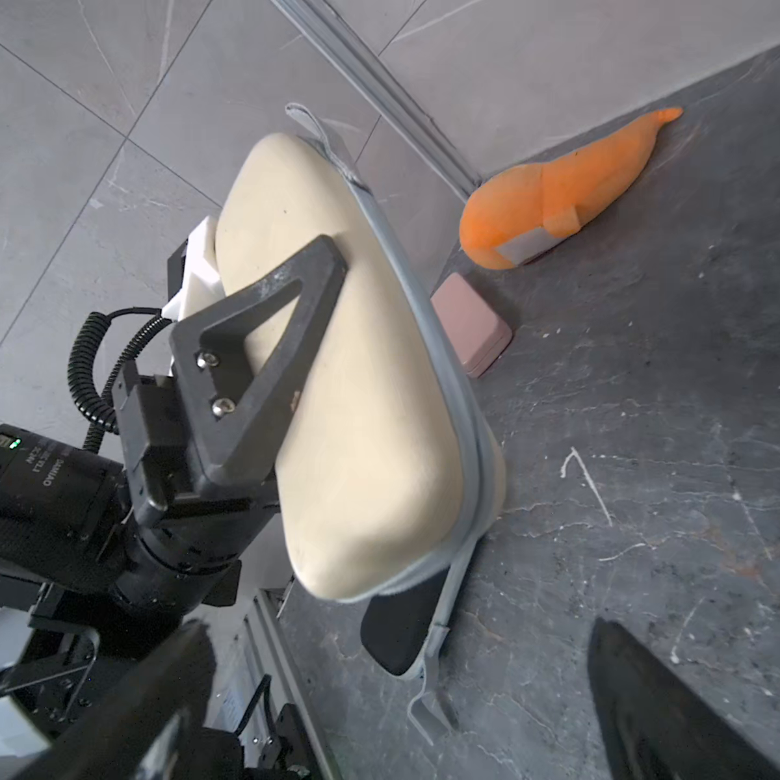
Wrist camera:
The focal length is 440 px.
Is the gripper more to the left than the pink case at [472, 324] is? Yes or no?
yes
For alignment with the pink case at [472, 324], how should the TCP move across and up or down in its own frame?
right by 7.1 cm and down by 7.2 cm
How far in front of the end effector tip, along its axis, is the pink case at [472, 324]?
41.9 cm
